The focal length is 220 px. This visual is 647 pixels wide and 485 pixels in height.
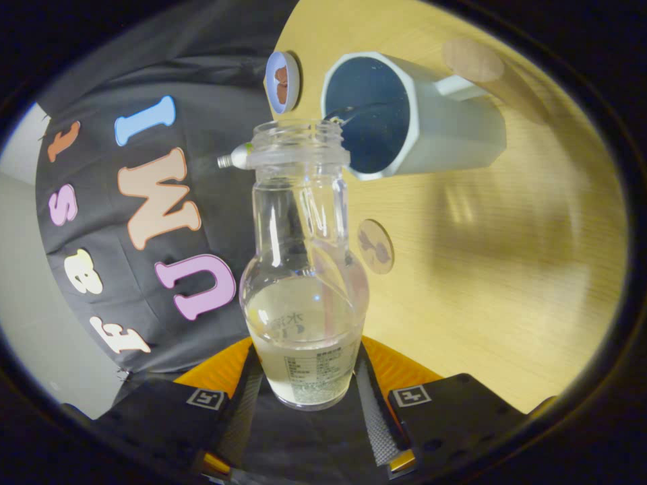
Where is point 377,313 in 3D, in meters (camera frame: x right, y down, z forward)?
(0.094, 0.138, 0.352)

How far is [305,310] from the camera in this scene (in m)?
0.084

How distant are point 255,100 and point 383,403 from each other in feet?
2.966

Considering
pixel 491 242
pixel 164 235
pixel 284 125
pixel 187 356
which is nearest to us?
pixel 284 125

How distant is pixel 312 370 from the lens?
3.61 inches

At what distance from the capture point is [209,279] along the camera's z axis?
74.1cm

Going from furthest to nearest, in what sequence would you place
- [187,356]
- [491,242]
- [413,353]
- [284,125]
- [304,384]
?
1. [187,356]
2. [413,353]
3. [491,242]
4. [304,384]
5. [284,125]

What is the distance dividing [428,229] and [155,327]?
3.564 ft

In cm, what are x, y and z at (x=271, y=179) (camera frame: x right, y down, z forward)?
(-2.0, -2.8, 7.9)

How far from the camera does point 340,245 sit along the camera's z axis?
0.092m

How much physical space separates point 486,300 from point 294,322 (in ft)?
0.605

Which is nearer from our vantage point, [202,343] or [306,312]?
[306,312]

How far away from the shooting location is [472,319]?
0.176m

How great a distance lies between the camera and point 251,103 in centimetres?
61.2

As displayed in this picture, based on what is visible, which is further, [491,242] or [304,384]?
[491,242]

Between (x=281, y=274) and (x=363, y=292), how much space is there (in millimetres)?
38

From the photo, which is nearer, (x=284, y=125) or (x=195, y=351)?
(x=284, y=125)

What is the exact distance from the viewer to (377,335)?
0.369 meters

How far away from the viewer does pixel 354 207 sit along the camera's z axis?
33.7 cm

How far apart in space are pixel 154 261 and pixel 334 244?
0.856m

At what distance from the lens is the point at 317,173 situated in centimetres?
8.0

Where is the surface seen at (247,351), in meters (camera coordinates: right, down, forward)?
(-0.044, 0.074, 0.110)

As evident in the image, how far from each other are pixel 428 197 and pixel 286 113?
0.445 meters
